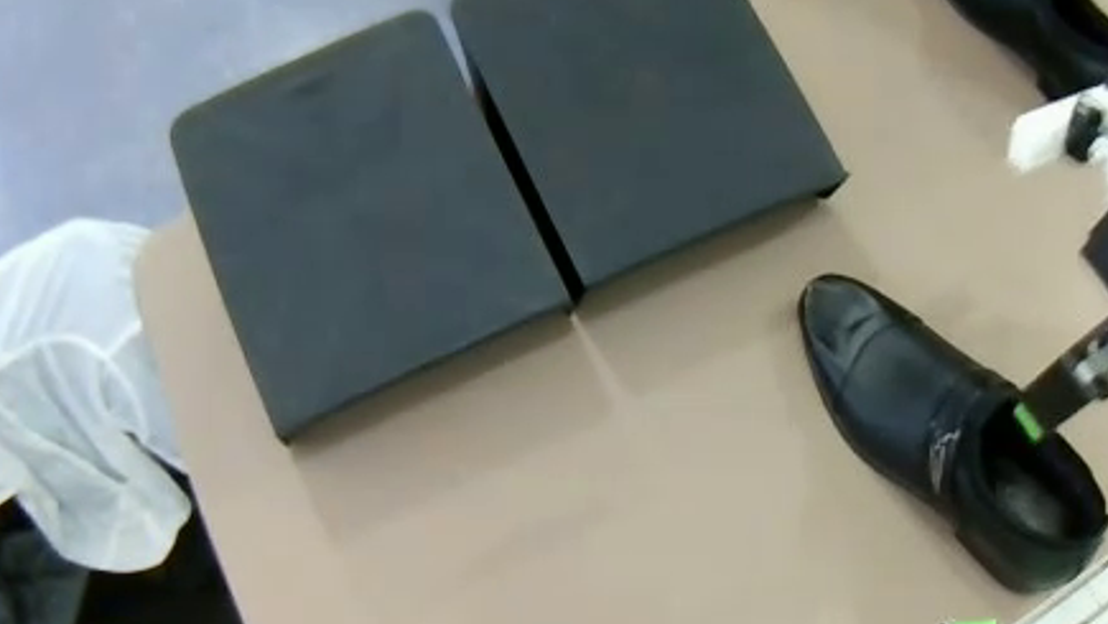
Q: Would the shoe survive a crop that discards the left half of the image?
A. no B. yes
A: B. yes
Q: Would the centre of the photo get closer to the shoe if the shoe were nudged slightly rightward?
A. yes B. no
A: B. no
